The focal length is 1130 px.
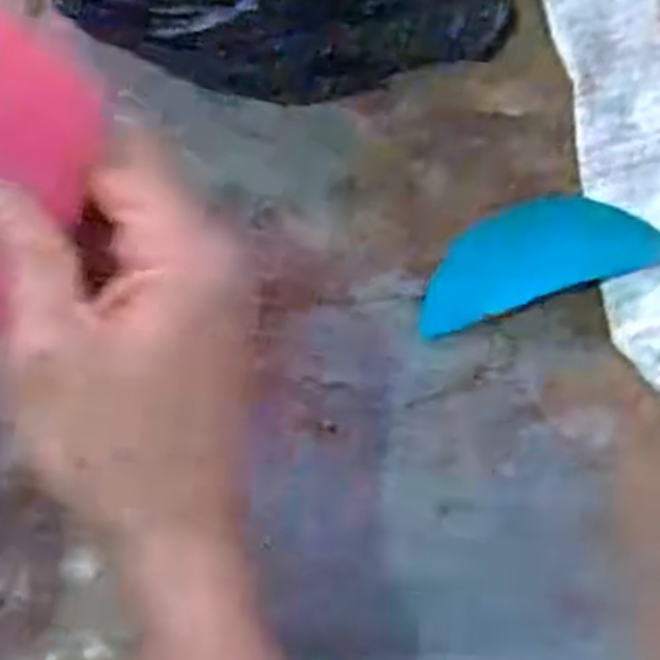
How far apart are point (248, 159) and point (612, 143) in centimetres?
16.5

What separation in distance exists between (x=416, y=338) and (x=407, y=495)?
68 mm

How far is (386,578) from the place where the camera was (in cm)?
47.9

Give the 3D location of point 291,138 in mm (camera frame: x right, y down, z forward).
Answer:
(-16, -83, 497)

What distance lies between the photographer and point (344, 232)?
496 mm

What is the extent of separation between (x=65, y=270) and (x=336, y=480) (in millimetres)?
183

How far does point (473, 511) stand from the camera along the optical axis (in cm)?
48.5

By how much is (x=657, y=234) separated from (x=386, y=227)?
12.2cm

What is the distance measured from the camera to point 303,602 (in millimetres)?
473

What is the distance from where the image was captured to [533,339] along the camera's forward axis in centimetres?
49.7

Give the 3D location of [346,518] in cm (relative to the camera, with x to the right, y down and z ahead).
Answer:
(0.7, 8.1, 48.0)

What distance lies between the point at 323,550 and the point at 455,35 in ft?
0.762

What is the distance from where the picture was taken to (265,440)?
1.568 ft

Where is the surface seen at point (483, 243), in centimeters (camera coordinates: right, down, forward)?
(6.8, -3.8, 50.0)

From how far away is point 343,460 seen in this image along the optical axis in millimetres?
482

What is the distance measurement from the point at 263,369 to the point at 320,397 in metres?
0.027

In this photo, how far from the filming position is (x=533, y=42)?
0.513 metres

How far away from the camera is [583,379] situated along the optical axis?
1.638ft
